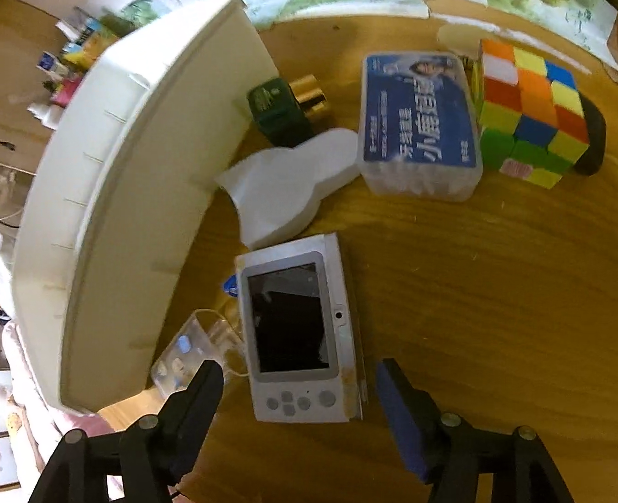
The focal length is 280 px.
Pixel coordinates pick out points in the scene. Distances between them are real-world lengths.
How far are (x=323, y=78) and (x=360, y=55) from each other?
0.123 ft

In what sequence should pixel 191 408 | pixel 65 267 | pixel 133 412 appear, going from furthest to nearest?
1. pixel 65 267
2. pixel 133 412
3. pixel 191 408

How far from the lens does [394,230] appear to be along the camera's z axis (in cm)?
14.5

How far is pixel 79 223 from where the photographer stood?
27.2 centimetres

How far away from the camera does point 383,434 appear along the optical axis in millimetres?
125

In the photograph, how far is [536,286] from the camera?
113 millimetres

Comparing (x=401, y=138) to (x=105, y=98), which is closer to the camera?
(x=401, y=138)

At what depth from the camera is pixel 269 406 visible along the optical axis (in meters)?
0.124

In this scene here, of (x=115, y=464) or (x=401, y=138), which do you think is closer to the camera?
(x=115, y=464)

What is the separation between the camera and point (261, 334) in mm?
134

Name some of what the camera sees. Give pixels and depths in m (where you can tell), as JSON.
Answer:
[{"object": "blue-lidded box", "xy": [422, 119], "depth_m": 0.117}, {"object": "colour cube", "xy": [529, 105]}, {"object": "small clear case", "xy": [191, 357]}, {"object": "green bottle", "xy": [283, 105], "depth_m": 0.143}, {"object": "white handheld game console", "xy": [296, 325], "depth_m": 0.128}]

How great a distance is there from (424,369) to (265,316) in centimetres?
8.6

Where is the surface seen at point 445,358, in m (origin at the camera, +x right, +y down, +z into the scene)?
(0.070, 0.052, 0.123)

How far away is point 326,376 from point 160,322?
13.2cm

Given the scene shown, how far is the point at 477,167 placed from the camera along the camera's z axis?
10.5 cm

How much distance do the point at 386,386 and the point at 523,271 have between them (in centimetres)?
9.6

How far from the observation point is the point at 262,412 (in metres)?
0.124

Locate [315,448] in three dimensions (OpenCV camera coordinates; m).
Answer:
(0.005, 0.113, 0.134)
